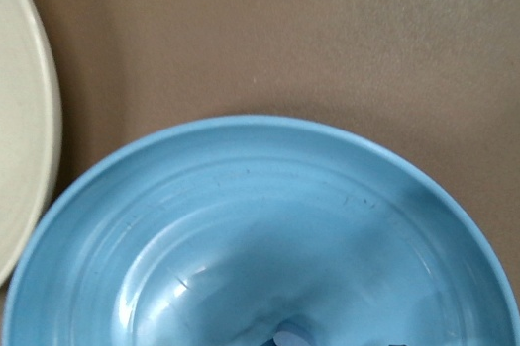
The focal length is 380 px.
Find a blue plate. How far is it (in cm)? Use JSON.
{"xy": [222, 229], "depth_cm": 15.8}
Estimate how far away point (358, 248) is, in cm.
15.6
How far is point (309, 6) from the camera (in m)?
0.15
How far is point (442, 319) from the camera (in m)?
0.15
